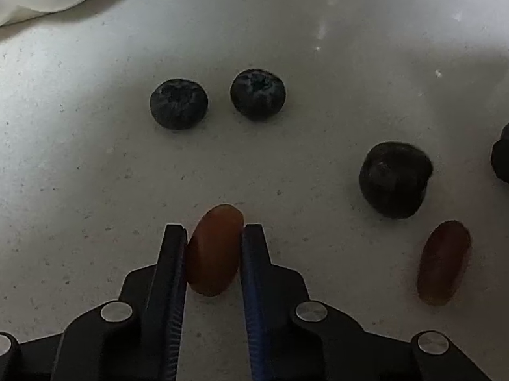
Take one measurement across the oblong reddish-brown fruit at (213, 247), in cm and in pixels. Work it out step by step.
Real span ~ 2.9 cm
Edge pixels: (209, 296), (217, 205)
Span in pixels = sqrt((217 - 209)**2 + (296 - 205)**2) = 91 px
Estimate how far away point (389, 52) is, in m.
0.189
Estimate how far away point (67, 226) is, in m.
0.137
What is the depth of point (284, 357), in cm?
6.9
